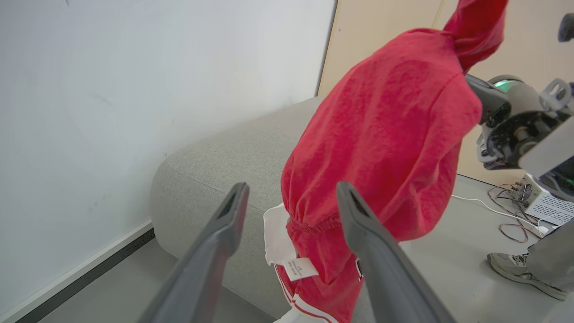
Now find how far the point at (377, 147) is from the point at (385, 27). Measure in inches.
51 inches

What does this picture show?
A red piece of fabric with a white tag hangs in the air in front of a grey padded surface, with dark gripper fingers in the foreground, robotic hardware at the right and someone's foot on the grey floor.

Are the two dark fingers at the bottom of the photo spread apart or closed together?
The two dark fingers are spread apart.

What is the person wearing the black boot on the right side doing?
The shoe on the right is not a black boot; it is a greyish-beige low shoe, and only the foot and lower leg are in view.

